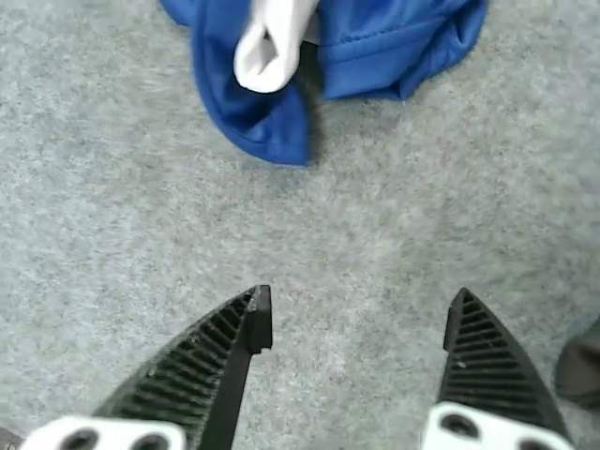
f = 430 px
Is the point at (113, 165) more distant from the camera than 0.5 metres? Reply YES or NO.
NO.
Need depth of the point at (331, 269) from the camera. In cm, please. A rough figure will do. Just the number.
22
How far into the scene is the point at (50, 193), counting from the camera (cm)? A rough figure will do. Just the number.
25
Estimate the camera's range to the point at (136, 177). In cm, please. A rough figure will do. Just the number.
24
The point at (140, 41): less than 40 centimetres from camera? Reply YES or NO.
YES.
